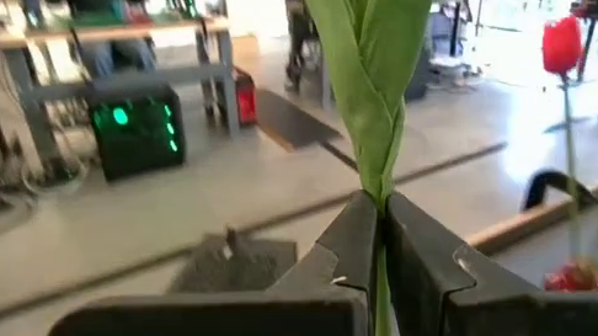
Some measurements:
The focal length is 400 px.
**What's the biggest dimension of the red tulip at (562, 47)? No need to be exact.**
About 42 mm.

